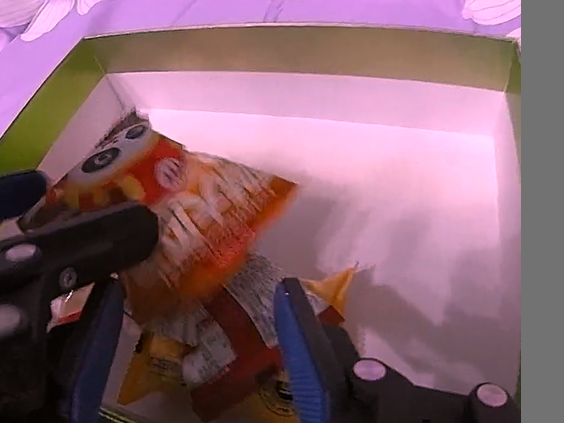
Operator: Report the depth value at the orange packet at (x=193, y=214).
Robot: Around 5.8 inches.
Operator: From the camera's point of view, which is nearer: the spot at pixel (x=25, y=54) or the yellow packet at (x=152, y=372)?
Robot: The yellow packet at (x=152, y=372) is nearer the lens.
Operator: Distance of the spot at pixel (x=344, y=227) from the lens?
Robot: Depth: 8.8 inches.
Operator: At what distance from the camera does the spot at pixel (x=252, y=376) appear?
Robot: Estimated at 5.6 inches.
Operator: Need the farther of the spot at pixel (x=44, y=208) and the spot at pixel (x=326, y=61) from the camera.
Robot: The farther one is the spot at pixel (x=326, y=61).
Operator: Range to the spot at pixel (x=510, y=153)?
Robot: About 7.6 inches.
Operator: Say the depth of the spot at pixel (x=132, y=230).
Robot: Roughly 4.3 inches from the viewpoint.
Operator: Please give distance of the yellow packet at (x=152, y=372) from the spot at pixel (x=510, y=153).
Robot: The distance is about 8.0 inches.
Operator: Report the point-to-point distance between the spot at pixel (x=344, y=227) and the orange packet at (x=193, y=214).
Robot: That's roughly 4.0 inches.
